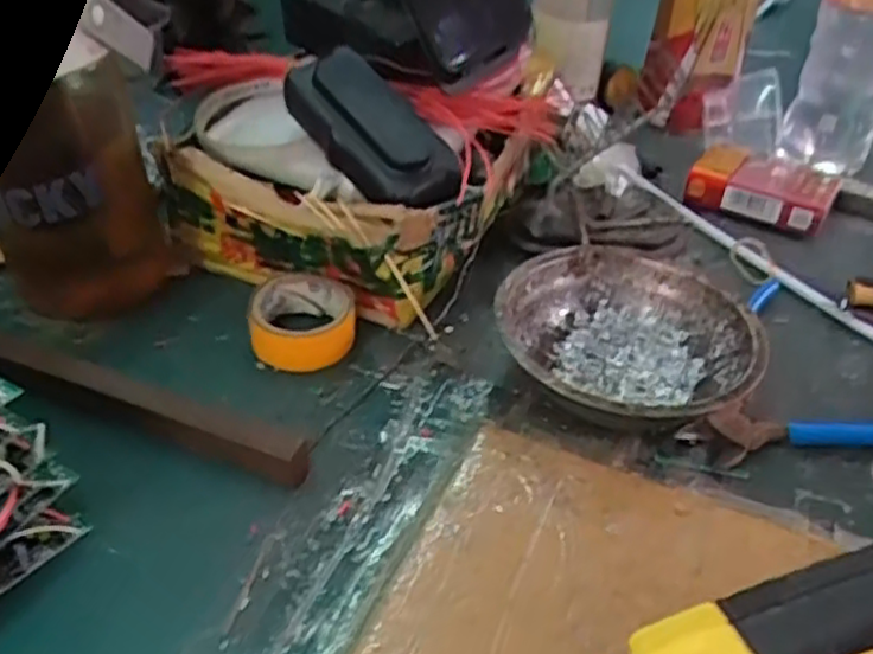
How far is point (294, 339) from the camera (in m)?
0.425
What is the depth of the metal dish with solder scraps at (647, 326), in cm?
41.5
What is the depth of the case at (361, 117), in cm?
44.5
